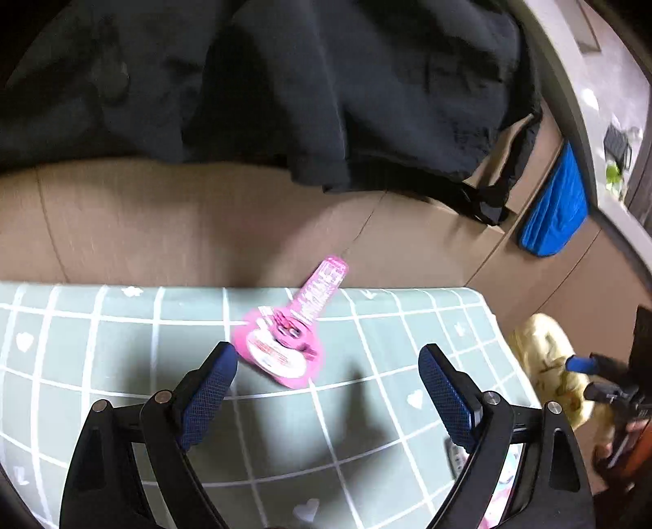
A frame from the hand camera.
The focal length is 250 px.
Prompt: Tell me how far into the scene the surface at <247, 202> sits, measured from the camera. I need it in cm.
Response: 13.0

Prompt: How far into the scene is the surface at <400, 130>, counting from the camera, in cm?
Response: 10.9

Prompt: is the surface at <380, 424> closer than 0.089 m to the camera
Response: no

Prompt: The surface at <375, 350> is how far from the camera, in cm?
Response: 17.7

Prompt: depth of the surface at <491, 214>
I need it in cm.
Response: 20.2

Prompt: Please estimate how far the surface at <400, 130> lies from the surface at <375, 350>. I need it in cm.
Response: 14.6

